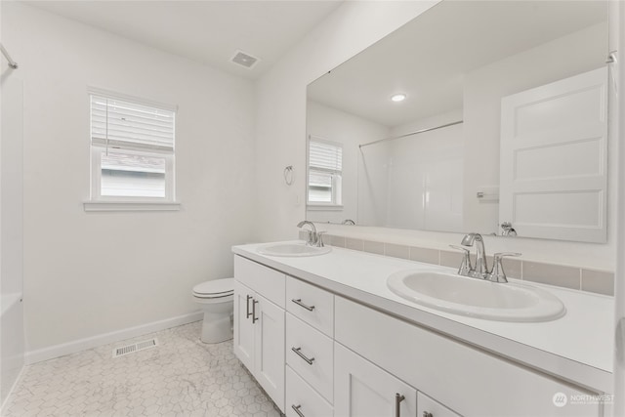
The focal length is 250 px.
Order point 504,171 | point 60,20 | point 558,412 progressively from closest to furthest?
point 558,412 → point 504,171 → point 60,20

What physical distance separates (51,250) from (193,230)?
957mm

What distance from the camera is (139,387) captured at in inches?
60.2

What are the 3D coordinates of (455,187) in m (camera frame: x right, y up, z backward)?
(0.68, 0.10, -1.19)

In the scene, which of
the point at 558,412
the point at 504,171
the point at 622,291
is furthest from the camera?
the point at 504,171

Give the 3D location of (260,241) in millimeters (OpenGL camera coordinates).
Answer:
(-550, -350, -2664)

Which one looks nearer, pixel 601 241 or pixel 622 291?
pixel 622 291

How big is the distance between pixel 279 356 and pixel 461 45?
5.55 feet

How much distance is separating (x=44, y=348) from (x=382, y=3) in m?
3.19

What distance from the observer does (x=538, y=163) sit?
940mm

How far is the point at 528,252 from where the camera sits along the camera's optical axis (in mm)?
967

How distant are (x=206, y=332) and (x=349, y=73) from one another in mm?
2225

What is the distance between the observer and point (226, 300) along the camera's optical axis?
6.60 feet

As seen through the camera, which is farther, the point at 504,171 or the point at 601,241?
the point at 504,171

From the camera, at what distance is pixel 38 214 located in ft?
5.80

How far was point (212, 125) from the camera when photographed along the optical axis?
2494mm

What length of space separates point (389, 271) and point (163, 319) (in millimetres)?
2150

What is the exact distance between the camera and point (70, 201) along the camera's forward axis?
6.15 ft

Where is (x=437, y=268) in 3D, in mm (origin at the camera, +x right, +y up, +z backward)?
(564, -268, -1137)

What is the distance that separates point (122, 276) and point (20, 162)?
1033 mm

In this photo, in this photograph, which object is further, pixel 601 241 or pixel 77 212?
pixel 77 212

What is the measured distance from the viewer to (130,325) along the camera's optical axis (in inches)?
83.3

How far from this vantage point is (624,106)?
35 centimetres
